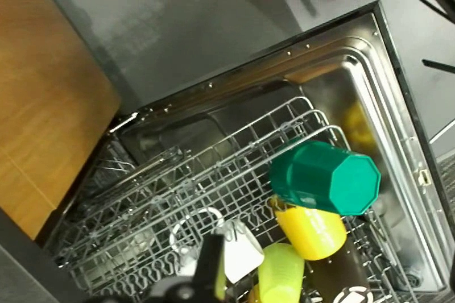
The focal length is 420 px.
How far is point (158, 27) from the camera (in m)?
1.068
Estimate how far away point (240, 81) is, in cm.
74.2
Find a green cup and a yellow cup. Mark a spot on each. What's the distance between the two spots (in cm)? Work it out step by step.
Green cup: at (325, 177), depth ≈ 43.6 cm
Yellow cup: at (315, 231), depth ≈ 59.2 cm
Difference in the image plane ≈ 6.7 cm
Depth difference = 59.2 − 43.6 = 15.6 cm
Total distance = √(difference in the image plane² + depth difference²) = √(6.7² + 15.6²) = 17.0 cm
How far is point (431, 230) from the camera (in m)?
0.774
